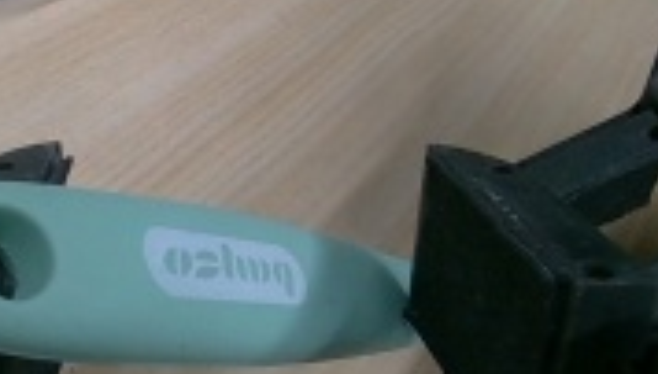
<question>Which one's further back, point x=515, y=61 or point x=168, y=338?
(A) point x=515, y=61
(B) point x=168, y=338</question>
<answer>A</answer>
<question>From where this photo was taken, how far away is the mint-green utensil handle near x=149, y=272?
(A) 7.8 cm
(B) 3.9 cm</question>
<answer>A</answer>
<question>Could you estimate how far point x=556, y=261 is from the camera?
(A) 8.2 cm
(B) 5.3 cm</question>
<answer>A</answer>
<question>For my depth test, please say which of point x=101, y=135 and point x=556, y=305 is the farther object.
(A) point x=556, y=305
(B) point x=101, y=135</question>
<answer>B</answer>
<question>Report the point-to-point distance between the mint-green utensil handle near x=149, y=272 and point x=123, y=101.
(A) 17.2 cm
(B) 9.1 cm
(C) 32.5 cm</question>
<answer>B</answer>
